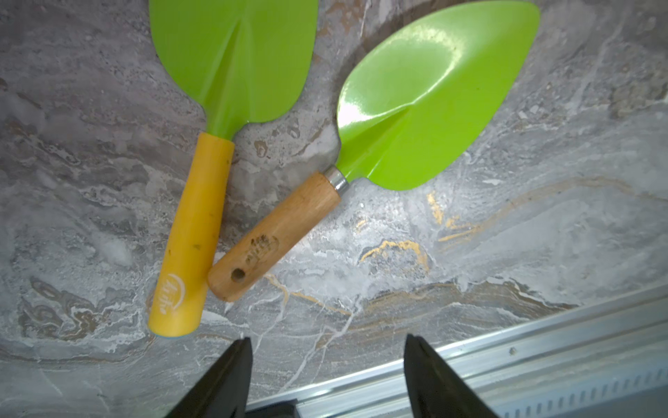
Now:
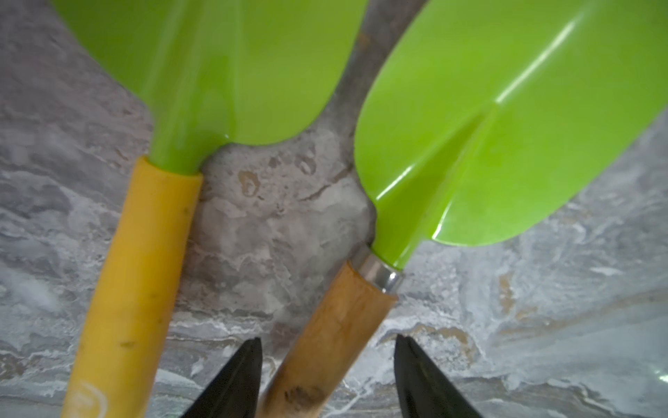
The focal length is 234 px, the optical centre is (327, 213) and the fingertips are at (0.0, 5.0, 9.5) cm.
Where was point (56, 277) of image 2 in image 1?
[132, 235]
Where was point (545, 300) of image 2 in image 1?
[462, 209]
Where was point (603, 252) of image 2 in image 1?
[485, 168]
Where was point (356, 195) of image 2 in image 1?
[326, 147]
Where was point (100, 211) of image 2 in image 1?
[167, 179]
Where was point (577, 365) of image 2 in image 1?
[502, 261]
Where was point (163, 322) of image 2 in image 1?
[215, 237]
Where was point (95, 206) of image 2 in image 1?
[165, 176]
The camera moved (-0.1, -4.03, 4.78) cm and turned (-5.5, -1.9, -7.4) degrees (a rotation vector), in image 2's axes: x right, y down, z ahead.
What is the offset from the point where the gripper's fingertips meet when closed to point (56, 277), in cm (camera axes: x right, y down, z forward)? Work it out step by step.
In image 1: (132, 235)
Lens distortion: small
Without the rotation = (132, 235) rotated by (5.5, 1.9, 7.4) degrees = (145, 188)
Parallax in x = 145 - 56 = 89 px
Pixels from centre = 145 - 327 = -182 px
Depth = (focal length · move right - pixels from centre · move ahead) / parallax = (234 · (-0.1) - (-182) · 4.78) / 89 = (-23.4 - (-869.96)) / 89 = 846.56 / 89 = 9.5 cm
Right of the camera ≈ -11.1 cm
Down from the camera ≈ 2.4 cm
From the fingertips = (right, down, depth) - fingertips = (-11.1, 2.4, 9.5) - (0.0, 5.0, 9.5) = (-11.1, -2.6, 0.0) cm
If I closed now, would that point be between the fingertips? no
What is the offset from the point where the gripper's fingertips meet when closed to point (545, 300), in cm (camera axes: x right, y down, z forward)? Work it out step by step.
In image 1: (462, 209)
Lens distortion: small
Without the rotation = (462, 209) rotated by (5.5, 1.9, 7.4) degrees = (474, 205)
Parallax in y = 205 - 300 = -95 px
Pixels from centre = 205 - 213 = -8 px
Depth = (focal length · move down - pixels from centre · move ahead) / parallax = (234 · (-4.03) - (-8) · 4.78) / (-95) = (-943.02 - (-38.24)) / (-95) = -904.78 / (-95) = 9.5 cm
Right of the camera ≈ 8.9 cm
Down from the camera ≈ 3.3 cm
From the fingertips = (right, down, depth) - fingertips = (8.9, 3.3, 9.5) - (0.0, 5.0, 9.5) = (8.9, -1.7, 0.0) cm
If I closed now, would that point be between the fingertips? no
